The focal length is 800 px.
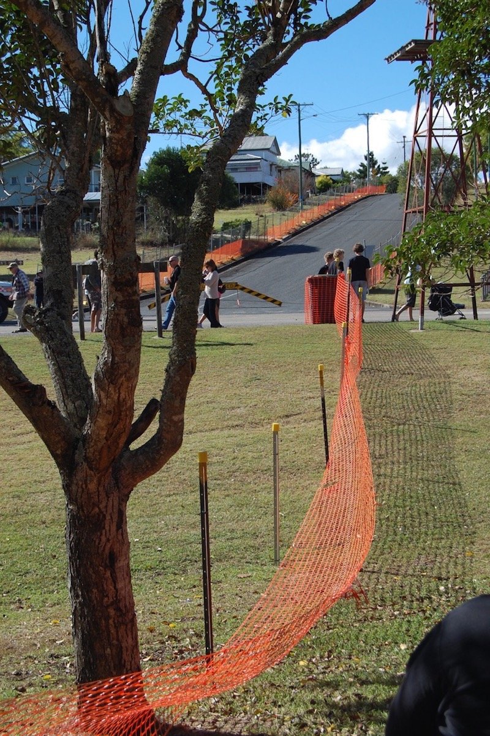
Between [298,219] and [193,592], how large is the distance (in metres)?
51.3

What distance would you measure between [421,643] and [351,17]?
15.2 ft

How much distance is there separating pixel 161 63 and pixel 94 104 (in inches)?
35.1

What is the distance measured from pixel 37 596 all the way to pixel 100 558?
285cm

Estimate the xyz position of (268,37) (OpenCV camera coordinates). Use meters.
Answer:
(0.16, -2.28, 5.54)

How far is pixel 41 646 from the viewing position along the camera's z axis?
19.0 feet

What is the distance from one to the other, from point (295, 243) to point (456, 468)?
1573 inches

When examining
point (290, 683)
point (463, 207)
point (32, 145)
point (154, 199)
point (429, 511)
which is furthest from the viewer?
point (154, 199)

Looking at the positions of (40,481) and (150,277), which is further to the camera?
(150,277)

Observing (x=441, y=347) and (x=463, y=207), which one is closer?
(x=463, y=207)

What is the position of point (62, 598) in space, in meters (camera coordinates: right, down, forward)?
(-1.57, 1.99, 6.94)

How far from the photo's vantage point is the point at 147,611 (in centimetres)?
645

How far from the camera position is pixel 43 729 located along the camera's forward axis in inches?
143

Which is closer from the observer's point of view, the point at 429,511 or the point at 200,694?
the point at 200,694

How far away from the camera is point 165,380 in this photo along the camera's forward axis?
4422mm

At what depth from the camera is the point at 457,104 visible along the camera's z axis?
7309 millimetres

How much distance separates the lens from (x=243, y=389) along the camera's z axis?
13.4 m

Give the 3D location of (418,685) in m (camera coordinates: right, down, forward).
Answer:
(0.47, 0.86, 2.17)

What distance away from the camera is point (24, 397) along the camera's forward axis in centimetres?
418

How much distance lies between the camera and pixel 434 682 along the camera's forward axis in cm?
213

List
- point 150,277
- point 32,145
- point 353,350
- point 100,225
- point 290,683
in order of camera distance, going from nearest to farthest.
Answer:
1. point 100,225
2. point 290,683
3. point 32,145
4. point 353,350
5. point 150,277

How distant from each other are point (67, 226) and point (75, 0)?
1.51 meters

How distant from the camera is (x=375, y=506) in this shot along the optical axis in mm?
8109
